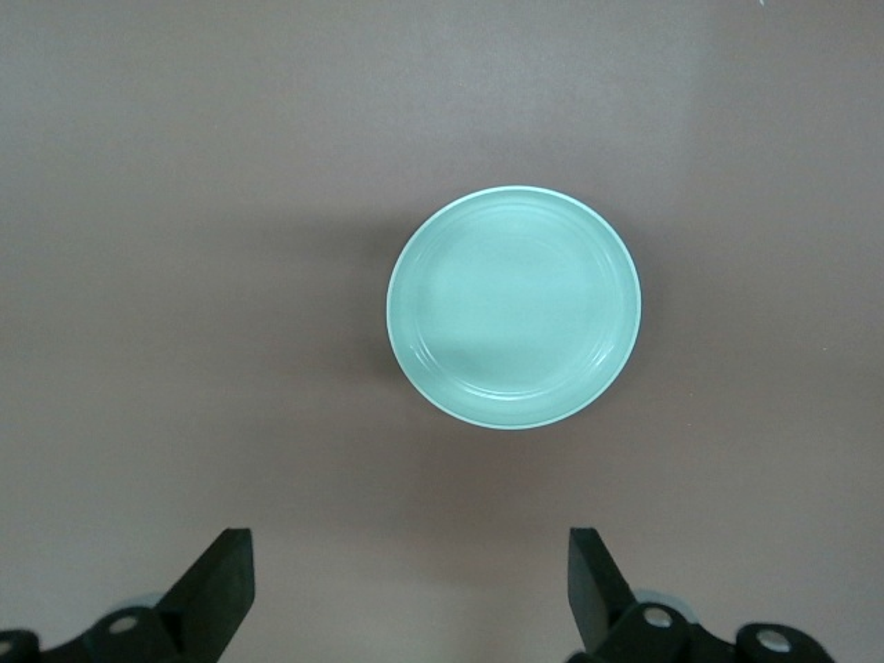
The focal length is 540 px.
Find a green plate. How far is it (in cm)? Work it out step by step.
Position in the image: (514, 296)
Edges: (387, 308), (640, 308)
Apparent size = 640 - 387 = 253 px
Physical size: about 19.6 cm
Distance from the camera = focal length * physical size / apparent size = 540 * 19.6 / 253 = 41.8 cm
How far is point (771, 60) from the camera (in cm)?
37.4
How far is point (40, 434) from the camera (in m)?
0.500
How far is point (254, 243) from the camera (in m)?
0.433
